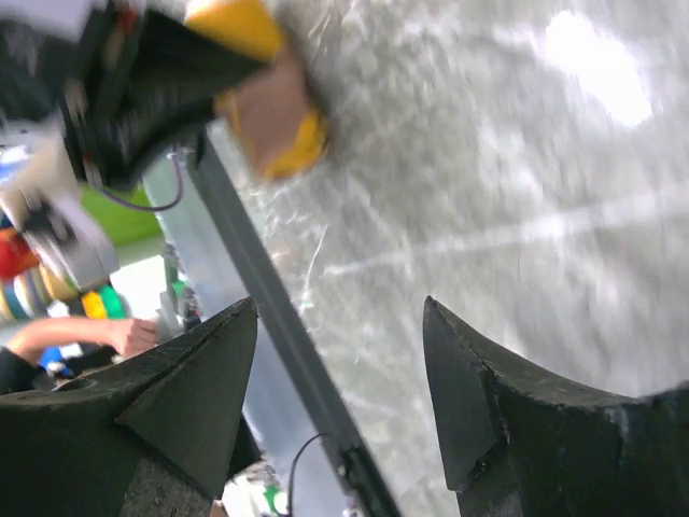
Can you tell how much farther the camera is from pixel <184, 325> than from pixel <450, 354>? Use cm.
Around 96.7 cm deeper.
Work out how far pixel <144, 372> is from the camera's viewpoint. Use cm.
Roughly 8.3 cm from the viewpoint.
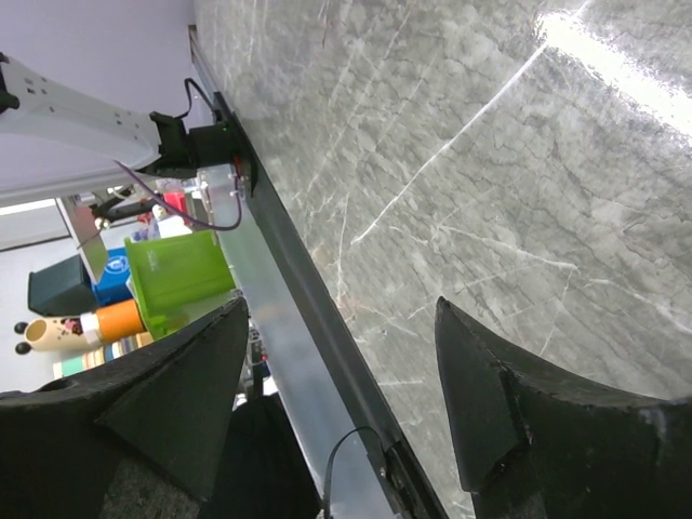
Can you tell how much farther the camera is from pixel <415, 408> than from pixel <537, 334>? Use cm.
Around 14.4 cm deeper.
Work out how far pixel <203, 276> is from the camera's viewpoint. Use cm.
Roughly 132.3 cm from the viewpoint.
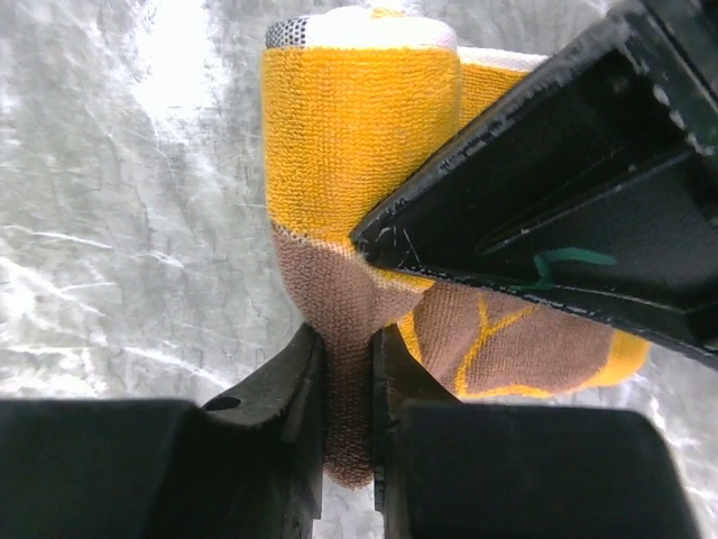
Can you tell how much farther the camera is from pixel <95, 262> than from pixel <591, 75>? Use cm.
Around 7.4 cm deeper.
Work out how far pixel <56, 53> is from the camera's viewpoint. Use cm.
Roughly 13.0 cm from the viewpoint.
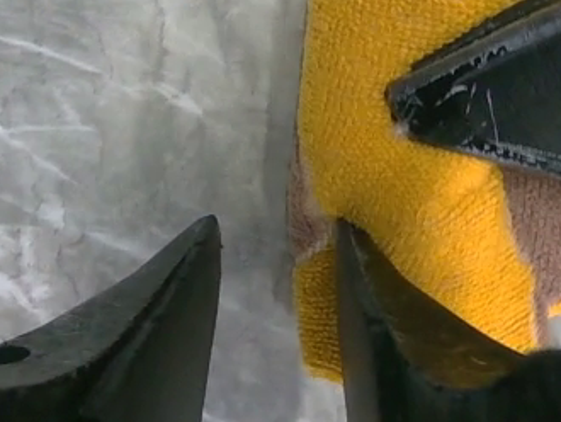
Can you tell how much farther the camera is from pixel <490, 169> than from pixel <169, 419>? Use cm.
Around 2.9 cm deeper.
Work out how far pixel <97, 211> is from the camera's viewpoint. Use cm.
Roughly 15.3 cm from the viewpoint.
